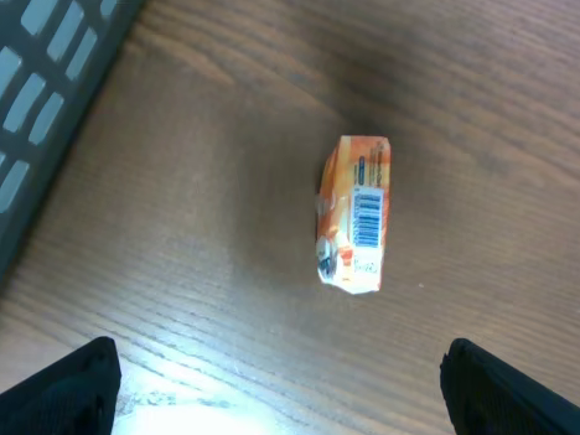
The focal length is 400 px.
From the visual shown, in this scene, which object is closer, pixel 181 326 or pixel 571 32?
pixel 181 326

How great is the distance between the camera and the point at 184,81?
25.1 cm

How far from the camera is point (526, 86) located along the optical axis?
0.882 feet

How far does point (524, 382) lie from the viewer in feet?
0.236

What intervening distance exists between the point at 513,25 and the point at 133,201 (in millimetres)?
275

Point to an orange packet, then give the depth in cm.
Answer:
(356, 212), 19.4 cm

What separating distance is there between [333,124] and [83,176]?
0.518ft

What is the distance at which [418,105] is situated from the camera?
26.1 centimetres

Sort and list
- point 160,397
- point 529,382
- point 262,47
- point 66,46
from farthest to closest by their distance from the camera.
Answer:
point 262,47 → point 160,397 → point 66,46 → point 529,382

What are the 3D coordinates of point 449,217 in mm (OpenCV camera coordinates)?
(100, 0, 255)

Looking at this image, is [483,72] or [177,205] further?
[483,72]

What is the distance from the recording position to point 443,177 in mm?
258

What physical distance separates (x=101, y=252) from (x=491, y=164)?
0.819 feet

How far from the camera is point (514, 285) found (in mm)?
254

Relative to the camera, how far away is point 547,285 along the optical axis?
25.5cm

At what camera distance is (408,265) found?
0.250 meters

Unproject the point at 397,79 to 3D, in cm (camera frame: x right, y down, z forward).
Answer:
(6.9, -8.9, 26.2)

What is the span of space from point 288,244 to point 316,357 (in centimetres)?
6.9
